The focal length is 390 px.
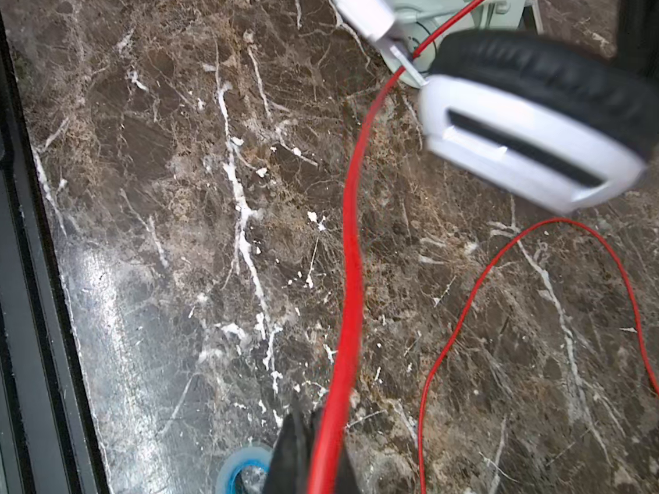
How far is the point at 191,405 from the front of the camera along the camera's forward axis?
0.313m

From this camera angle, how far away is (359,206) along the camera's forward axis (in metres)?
0.367

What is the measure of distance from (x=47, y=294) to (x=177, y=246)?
109 mm

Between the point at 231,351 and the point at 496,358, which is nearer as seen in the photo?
the point at 231,351

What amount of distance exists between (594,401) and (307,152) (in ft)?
1.039

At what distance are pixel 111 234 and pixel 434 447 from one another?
31.4 centimetres

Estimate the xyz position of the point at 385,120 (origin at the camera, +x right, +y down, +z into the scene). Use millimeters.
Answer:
(57, -122, 392)

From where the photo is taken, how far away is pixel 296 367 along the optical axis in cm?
32.8

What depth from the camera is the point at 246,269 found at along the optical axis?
0.342 meters

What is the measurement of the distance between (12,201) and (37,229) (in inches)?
1.47

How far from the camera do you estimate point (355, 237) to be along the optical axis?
268mm

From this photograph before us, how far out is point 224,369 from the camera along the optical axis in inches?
12.65

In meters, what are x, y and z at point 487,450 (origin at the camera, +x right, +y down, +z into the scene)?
(0.123, 0.147, 0.331)

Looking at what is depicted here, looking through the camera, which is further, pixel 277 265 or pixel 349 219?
pixel 277 265

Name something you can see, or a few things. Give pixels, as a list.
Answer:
- red cord [350, 256]

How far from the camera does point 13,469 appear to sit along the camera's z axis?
288 millimetres

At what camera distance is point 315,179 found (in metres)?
0.369

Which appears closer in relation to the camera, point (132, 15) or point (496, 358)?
point (496, 358)
